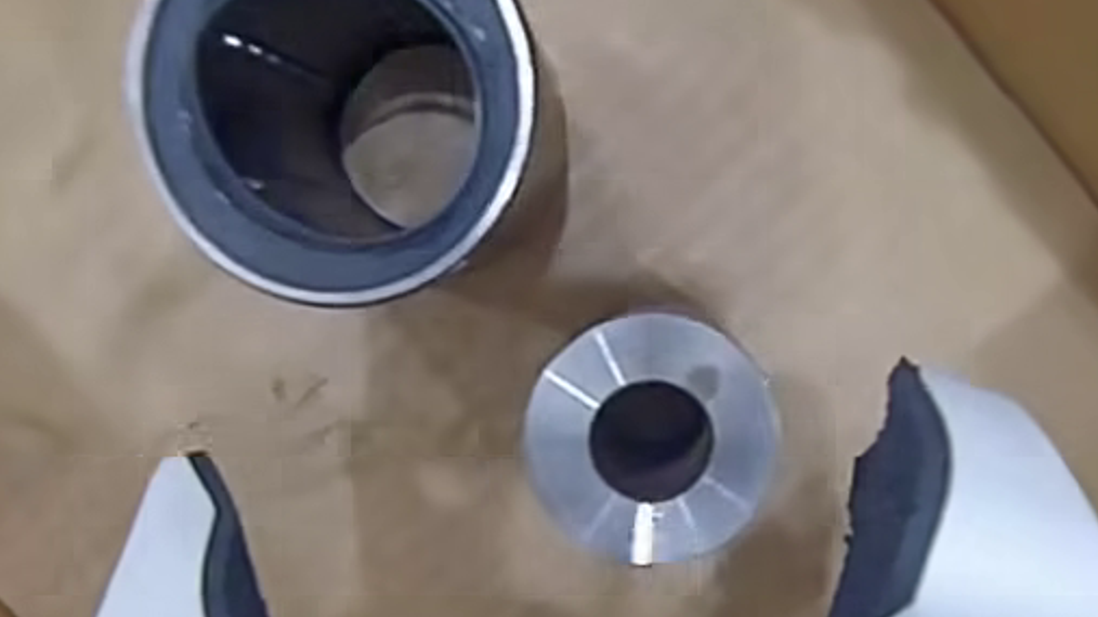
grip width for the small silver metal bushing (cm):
3.6
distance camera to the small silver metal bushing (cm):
15.5
